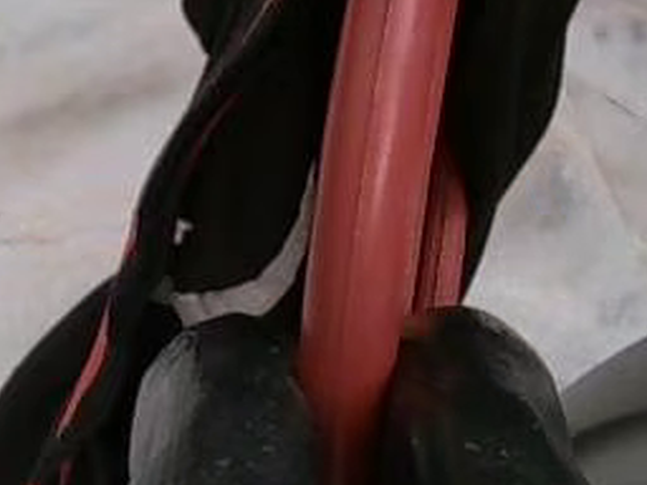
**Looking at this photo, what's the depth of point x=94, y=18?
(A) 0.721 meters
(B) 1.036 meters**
(B)

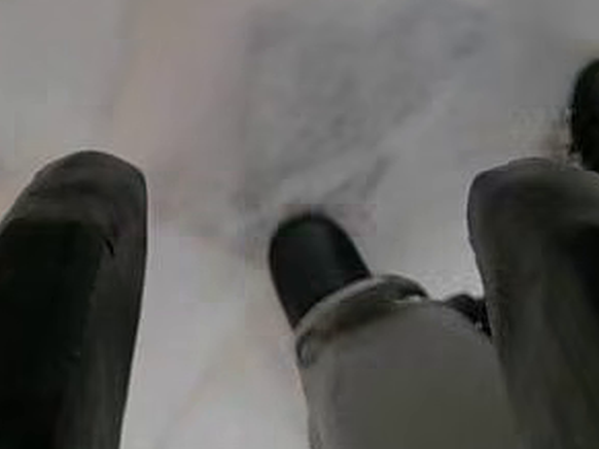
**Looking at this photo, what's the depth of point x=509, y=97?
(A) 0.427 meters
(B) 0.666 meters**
(B)

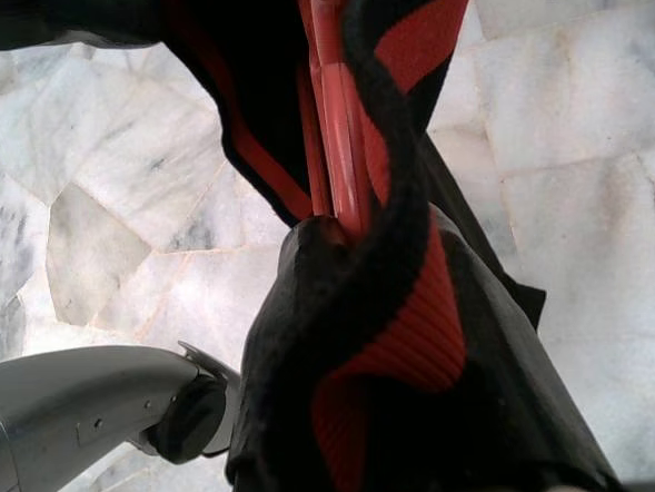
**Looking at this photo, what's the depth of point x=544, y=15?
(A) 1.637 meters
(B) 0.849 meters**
(B)

